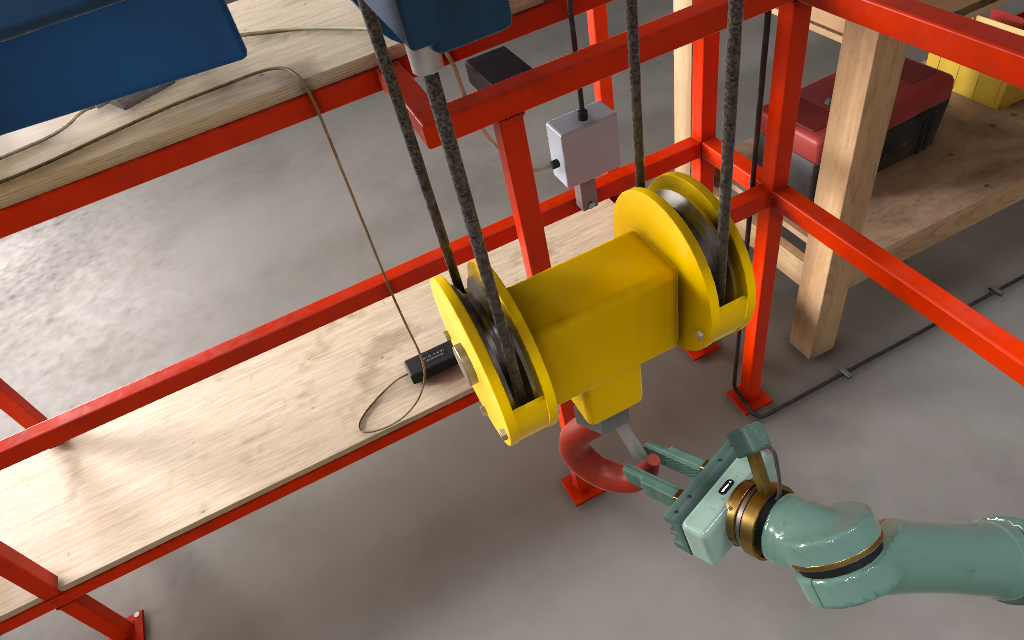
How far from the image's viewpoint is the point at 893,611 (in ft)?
3.87

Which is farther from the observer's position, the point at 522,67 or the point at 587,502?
the point at 587,502

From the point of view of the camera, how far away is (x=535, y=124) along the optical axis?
251.3cm

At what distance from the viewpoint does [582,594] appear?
129.7 cm

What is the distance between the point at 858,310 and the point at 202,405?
5.090 ft

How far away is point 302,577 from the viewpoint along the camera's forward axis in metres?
1.43

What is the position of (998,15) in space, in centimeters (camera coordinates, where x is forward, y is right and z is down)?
(177.9, 128.6, -80.5)

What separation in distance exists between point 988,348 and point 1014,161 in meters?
0.99

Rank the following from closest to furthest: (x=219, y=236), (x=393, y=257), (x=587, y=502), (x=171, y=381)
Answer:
(x=171, y=381) < (x=587, y=502) < (x=393, y=257) < (x=219, y=236)

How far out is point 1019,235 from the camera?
1717mm

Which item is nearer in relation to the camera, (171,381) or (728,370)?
(171,381)

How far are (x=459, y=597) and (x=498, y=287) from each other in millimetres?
1025

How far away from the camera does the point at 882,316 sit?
162.0 centimetres

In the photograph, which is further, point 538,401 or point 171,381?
point 171,381

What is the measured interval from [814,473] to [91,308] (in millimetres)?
2208

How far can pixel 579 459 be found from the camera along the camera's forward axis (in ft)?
2.43

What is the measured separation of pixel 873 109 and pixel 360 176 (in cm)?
180.1

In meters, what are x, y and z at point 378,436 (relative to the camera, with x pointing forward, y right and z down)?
(1.345, -0.267, 0.233)

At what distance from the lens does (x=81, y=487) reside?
1.38 meters

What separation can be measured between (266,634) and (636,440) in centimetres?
104.7

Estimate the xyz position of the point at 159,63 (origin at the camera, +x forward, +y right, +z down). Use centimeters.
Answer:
(23.5, -12.3, -9.0)

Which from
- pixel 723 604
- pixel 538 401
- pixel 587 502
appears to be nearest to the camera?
pixel 538 401

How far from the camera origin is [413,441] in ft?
5.30
